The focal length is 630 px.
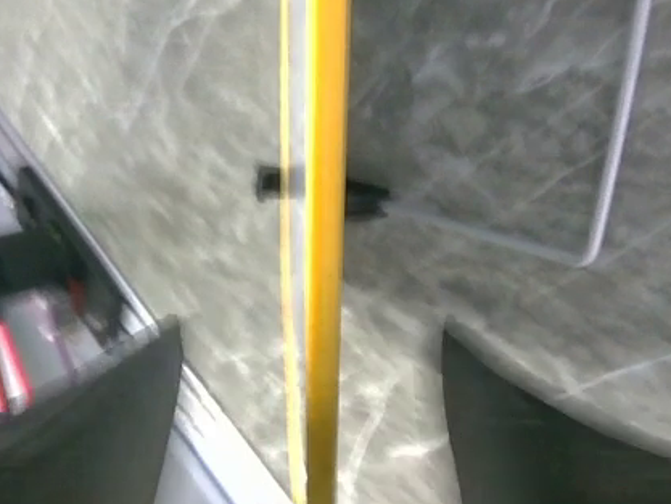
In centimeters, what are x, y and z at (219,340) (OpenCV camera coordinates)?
(-7.9, 6.1, 43.2)

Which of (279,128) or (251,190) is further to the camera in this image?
(251,190)

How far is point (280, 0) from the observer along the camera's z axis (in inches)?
12.28

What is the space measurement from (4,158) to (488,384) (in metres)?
0.662

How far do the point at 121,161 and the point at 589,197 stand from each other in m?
0.352

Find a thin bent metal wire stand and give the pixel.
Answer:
[617,113]

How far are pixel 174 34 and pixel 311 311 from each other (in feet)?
1.073

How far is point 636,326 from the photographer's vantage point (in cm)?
22.6

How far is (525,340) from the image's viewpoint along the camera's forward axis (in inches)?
10.26

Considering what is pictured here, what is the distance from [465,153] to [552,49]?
0.053 m

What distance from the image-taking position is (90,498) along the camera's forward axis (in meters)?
0.093

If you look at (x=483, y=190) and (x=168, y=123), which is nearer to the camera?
(x=483, y=190)

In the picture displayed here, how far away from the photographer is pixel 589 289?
23.6cm

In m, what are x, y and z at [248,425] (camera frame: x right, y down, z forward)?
(-0.060, 0.119, 0.432)

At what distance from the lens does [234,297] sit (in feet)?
1.329

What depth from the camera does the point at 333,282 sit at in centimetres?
10.1

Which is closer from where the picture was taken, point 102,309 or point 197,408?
point 197,408

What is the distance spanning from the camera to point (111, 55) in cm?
44.1
